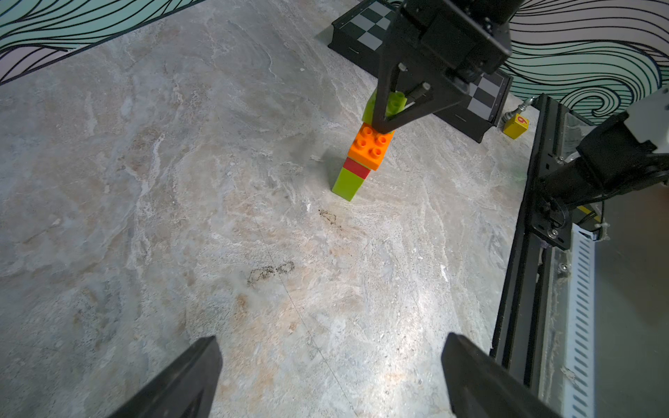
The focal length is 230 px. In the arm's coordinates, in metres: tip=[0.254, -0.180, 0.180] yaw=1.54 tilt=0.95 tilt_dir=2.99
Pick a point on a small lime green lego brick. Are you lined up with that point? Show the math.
Small lime green lego brick: pixel (347, 185)
Spot straight below the gripper: (303, 342)
Offset right in the picture ≈ 0.047 m
Offset up in the picture ≈ 0.175 m
Picture right, in the arm's axes = (cos(yaw), sin(yaw)) = (cos(1.54), sin(1.54)) = (0.031, 1.000)
Picture up, in the arm's axes = (-sin(yaw), cos(yaw)) = (-1.000, 0.031)
Move = offset right × picture right + offset up × picture up = 0.047 × (0.031, 1.000) + 0.175 × (-1.000, 0.031) = (-0.174, 0.052) m
Target = tip + move = (0.254, -0.180) + (-0.174, 0.052) = (0.080, -0.128) m
Length of the move = √((-0.174)² + 0.052²) = 0.182 m
Lined up (within 0.02 m)? 0.182 ≥ 0.02, so no
